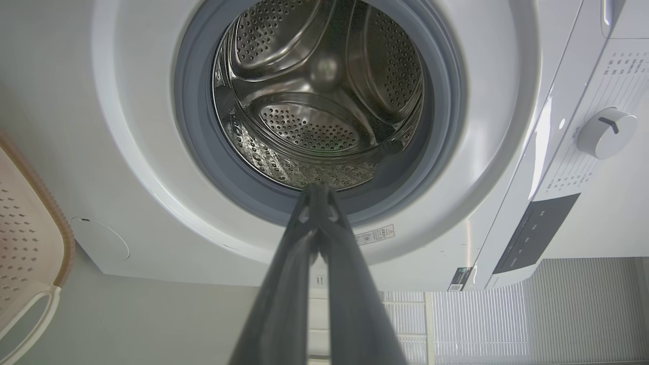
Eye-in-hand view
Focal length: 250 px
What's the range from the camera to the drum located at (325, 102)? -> Approximately 67.6 centimetres.
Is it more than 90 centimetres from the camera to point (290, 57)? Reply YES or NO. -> NO.
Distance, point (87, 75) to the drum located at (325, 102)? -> Around 49.7 centimetres, point to point.
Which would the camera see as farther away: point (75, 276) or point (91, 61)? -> point (75, 276)
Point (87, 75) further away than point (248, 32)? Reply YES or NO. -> NO.
